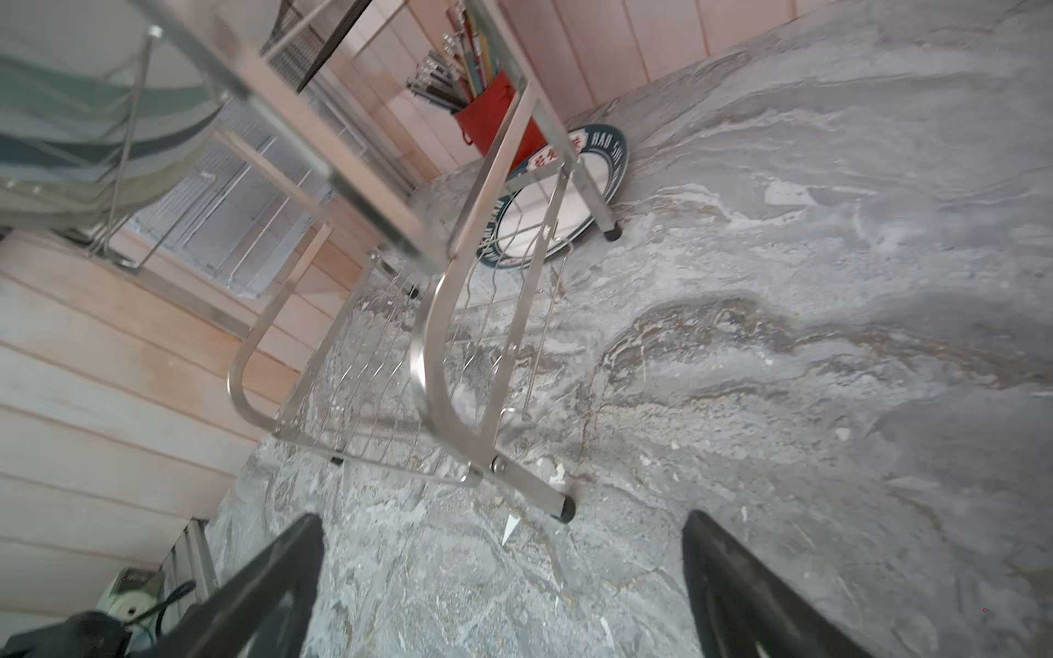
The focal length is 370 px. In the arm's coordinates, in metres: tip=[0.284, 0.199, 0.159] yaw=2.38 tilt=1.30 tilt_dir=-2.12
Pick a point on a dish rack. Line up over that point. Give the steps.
Dish rack: at (426, 352)
Where the gripper would land: (678, 610)
Offset right in the picture ≈ -0.043 m
Offset up in the picture ≈ 0.078 m
Picture right, in the arm's axes = (cos(yaw), sin(yaw)) = (cos(2.38), sin(2.38)) = (-0.724, 0.690)
Picture up, in the arm's axes = (-sin(yaw), cos(yaw)) = (-0.690, -0.724)
Move = offset right × picture right + offset up × picture up = -0.043 × (-0.724, 0.690) + 0.078 × (-0.690, -0.724) = (-0.023, -0.086) m
Goal = tip + move = (0.284, 0.199) + (-0.023, -0.086) = (0.261, 0.113) m
Distance to move = √((-0.023)² + (-0.086)²) = 0.089 m
Lined up before the move (within 0.02 m)? 0.089 ≥ 0.02, so no
